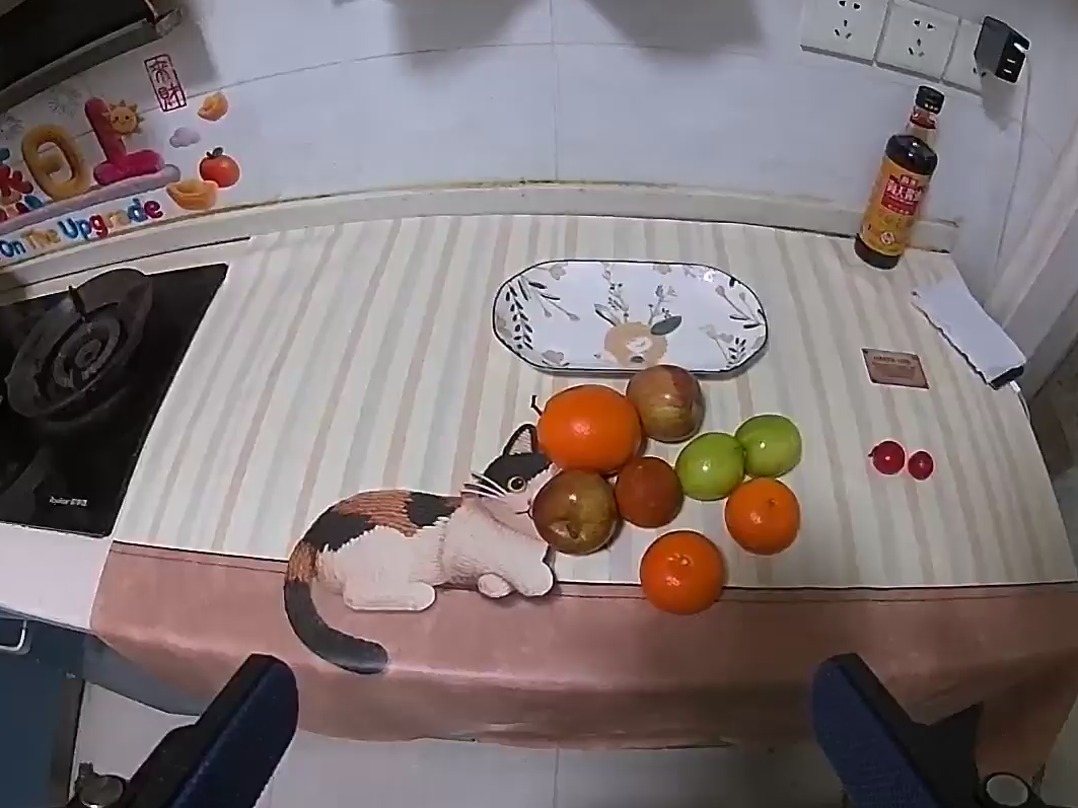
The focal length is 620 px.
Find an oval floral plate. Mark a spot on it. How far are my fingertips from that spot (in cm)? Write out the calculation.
Where the fingertips would meet: at (551, 637), depth ~ 13.1 cm
Oval floral plate: at (573, 315), depth ~ 62.8 cm
Forward = object depth - fingertip depth = 62.8 - 13.1 = 49.7 cm
Right of the fingertips ~ 2.2 cm
Down from the fingertips ~ -19.9 cm
Distance = sqrt(forward**2 + right**2 + down**2) = sqrt(49.7**2 + 2.2**2 + (-19.9)**2) = 53.6 cm
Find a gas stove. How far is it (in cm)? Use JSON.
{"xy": [38, 439], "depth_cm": 58.3}
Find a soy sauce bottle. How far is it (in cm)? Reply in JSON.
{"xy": [911, 159], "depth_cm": 54.3}
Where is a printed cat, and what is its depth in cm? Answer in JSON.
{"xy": [381, 548], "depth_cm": 50.9}
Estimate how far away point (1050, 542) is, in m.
0.482
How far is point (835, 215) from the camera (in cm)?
68.6
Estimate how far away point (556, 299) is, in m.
0.640
